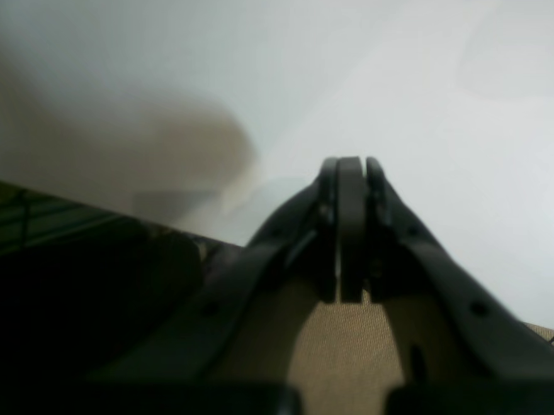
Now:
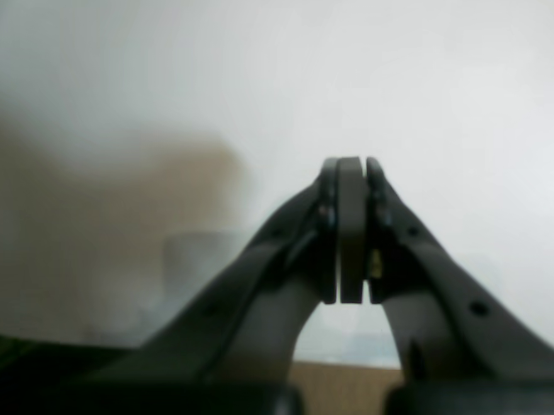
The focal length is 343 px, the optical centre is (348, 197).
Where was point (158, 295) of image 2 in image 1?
[232, 187]
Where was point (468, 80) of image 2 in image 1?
out of view
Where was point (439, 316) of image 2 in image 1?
on the gripper
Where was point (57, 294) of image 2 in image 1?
[118, 168]
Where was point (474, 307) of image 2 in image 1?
on the gripper
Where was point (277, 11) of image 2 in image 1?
out of view
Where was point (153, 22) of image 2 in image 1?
out of view
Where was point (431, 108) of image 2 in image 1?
out of view
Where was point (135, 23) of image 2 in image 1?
out of view
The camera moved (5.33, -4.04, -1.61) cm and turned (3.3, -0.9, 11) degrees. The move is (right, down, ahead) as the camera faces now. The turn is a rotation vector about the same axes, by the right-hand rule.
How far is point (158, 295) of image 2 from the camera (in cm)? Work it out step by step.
In image 1: (232, 187)
Lens distortion: small
Corrected for the turn = (232, 187) rotated by (-3.3, 0.9, -11) degrees = (240, 228)
Shift in x = 240 - 158 = 82 px
Pixels from centre = 240 - 348 = -108 px
Depth = (focal length * move right - pixels from centre * move ahead) / shift = (343 * 5.33 - (-108) * (-1.61)) / 82 = (1828.19 - 173.88) / 82 = 1654.31 / 82 = 20.2 cm
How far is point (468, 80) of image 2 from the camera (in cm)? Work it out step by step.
In image 1: out of view, so can't triangulate
Estimated depth: about 16.7 cm
